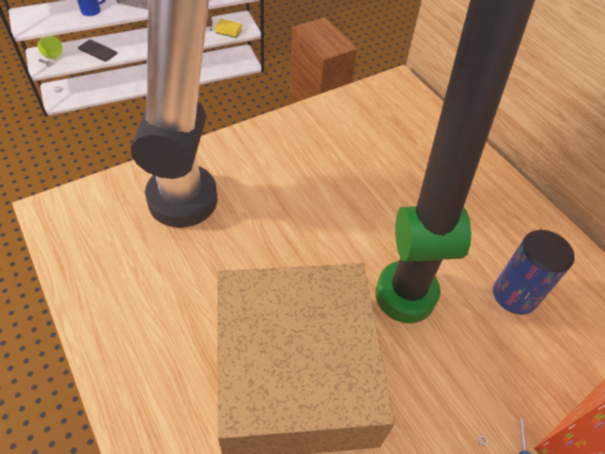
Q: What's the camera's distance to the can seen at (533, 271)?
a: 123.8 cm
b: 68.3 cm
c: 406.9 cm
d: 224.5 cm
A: b
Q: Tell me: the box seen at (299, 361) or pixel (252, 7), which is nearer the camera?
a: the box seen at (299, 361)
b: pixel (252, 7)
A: a
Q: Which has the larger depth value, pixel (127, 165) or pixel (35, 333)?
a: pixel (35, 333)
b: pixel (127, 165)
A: a
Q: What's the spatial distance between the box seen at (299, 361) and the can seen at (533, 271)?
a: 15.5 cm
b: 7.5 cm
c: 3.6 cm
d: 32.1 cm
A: d
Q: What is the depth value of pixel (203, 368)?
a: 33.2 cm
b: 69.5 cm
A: b
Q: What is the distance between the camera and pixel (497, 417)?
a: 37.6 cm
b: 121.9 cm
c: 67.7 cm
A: c
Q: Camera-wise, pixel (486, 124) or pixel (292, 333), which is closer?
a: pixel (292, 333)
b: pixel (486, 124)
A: b
